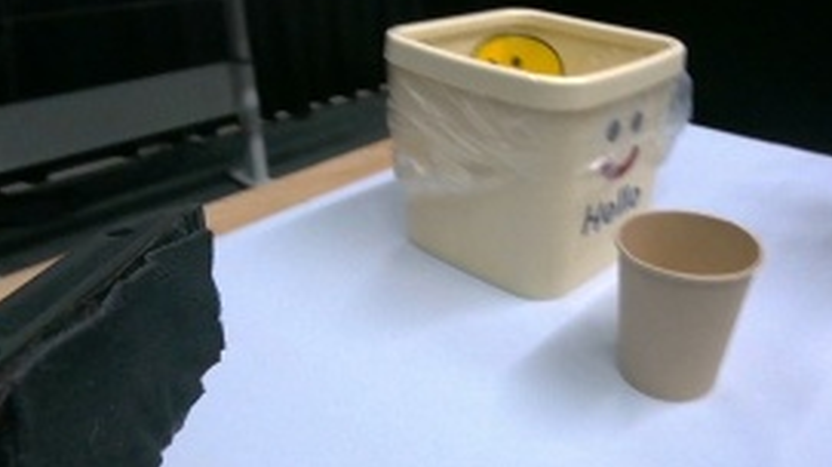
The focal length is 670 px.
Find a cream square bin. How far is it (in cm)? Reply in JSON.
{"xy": [529, 152], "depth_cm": 38.4}
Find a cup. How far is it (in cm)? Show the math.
Position in the image: (689, 256)
Opposite edges: (689, 213), (689, 397)
Apparent span = 397 - 213 = 184 px
True span: about 9.9 cm
Depth = focal length * true span / apparent span = 670 * 9.9 / 184 = 36.0 cm
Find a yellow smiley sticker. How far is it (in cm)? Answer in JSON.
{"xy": [517, 50], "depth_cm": 53.7}
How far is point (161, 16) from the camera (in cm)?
206.0
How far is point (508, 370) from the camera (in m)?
0.37
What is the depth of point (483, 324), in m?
0.41
